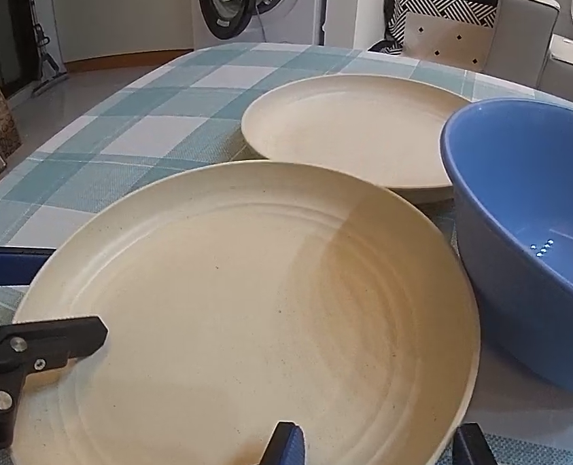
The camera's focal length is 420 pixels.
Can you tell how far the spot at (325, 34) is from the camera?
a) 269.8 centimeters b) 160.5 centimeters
b
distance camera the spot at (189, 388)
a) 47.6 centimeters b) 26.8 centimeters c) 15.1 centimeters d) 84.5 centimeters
c
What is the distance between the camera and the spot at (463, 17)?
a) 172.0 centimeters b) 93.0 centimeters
a
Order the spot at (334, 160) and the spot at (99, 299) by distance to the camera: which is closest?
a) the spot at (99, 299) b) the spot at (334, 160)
a
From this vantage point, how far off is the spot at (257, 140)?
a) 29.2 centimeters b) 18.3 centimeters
a
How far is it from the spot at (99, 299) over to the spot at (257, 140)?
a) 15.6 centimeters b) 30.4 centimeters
a
